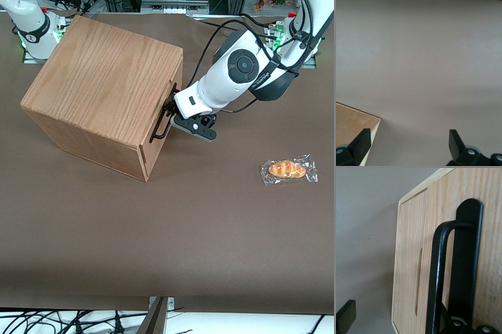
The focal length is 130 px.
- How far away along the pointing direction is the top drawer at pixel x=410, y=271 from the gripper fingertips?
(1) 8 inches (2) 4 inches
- 2
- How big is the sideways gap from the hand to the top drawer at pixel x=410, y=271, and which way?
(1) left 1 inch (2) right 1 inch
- 2
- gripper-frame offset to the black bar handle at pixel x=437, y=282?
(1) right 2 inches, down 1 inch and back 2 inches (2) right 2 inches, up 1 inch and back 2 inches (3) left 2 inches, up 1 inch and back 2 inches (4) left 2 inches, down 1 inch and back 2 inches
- 2
